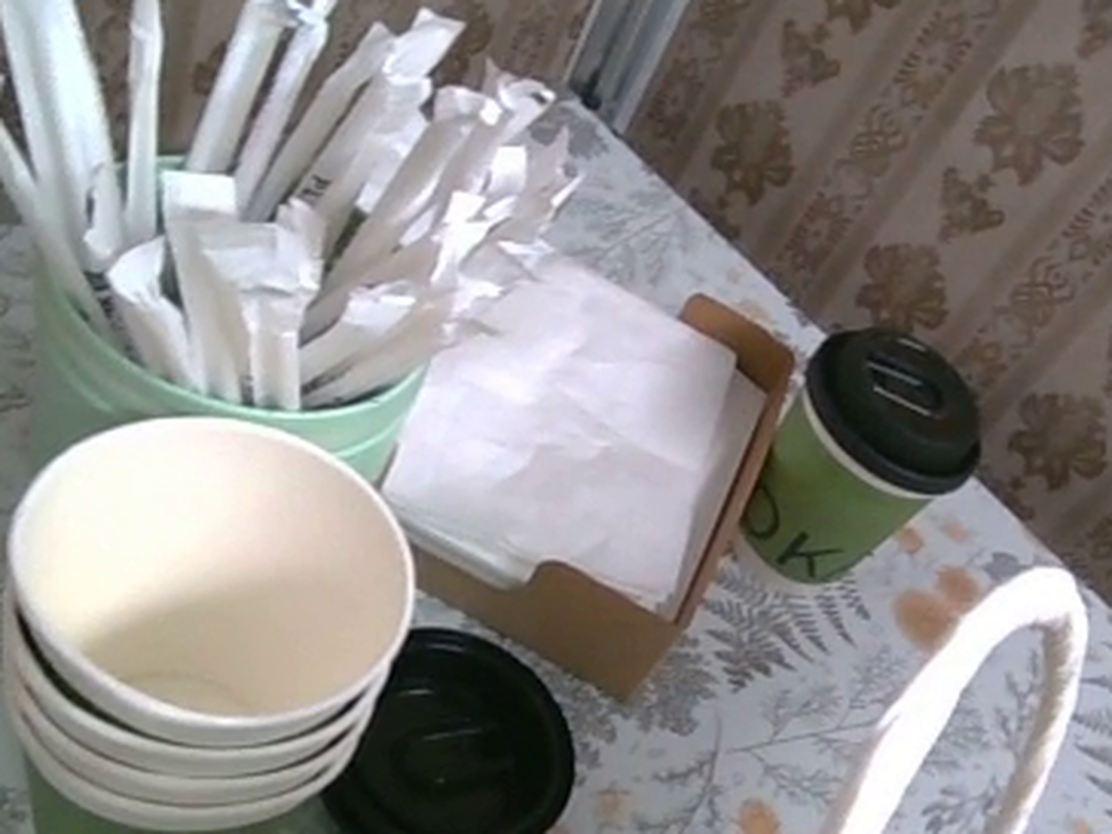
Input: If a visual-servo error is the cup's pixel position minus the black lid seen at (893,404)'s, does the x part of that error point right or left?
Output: Left.
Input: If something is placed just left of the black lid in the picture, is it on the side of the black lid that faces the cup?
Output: Yes.
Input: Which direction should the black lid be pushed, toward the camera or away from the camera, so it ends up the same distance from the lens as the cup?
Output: Toward the camera.
